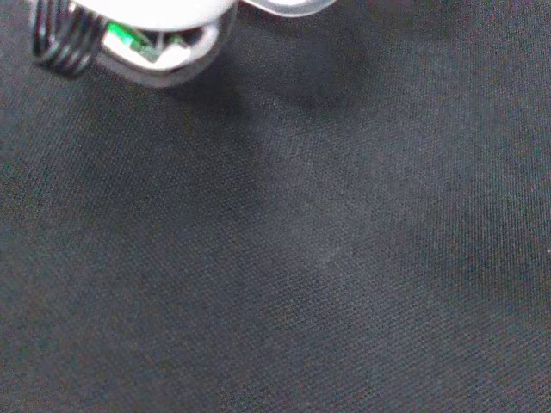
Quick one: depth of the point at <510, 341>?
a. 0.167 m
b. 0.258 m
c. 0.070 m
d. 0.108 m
d
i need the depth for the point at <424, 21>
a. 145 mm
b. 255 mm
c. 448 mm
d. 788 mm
a
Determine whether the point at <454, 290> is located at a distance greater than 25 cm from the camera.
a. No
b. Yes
a
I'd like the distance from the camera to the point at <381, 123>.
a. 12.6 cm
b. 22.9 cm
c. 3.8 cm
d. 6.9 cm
a
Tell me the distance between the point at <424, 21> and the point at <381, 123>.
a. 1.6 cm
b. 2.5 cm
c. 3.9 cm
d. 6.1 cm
c
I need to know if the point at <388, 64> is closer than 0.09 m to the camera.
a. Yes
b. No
b
